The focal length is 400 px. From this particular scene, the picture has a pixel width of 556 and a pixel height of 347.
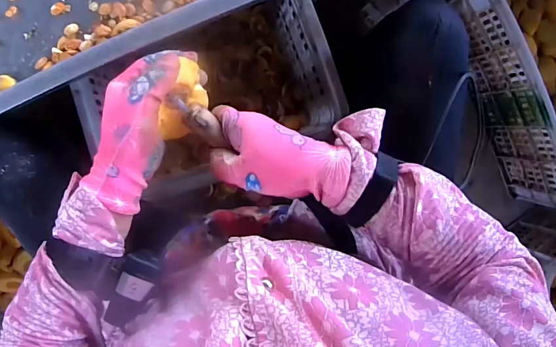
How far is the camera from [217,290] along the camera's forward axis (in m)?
0.29

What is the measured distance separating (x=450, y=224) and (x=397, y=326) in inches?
4.42

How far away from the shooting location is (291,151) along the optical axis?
0.32 m

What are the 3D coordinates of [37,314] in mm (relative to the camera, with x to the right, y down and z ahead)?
(-185, 125, 272)

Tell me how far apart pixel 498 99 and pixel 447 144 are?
539mm

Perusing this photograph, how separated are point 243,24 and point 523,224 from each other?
892 millimetres

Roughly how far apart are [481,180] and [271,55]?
2.085 ft

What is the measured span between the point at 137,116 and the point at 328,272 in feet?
0.61

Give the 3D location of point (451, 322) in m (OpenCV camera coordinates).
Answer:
(0.127, 0.108, 0.254)

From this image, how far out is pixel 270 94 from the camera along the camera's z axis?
2.417ft

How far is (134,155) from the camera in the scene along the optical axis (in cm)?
29.4

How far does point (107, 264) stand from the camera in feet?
1.01

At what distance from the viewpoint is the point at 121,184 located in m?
0.30

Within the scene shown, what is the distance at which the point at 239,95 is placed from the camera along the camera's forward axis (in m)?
0.73

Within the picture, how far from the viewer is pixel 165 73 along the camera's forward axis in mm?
303

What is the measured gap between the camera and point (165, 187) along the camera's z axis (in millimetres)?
521

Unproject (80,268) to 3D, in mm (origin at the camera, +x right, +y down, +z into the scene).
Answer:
(-153, 82, 290)
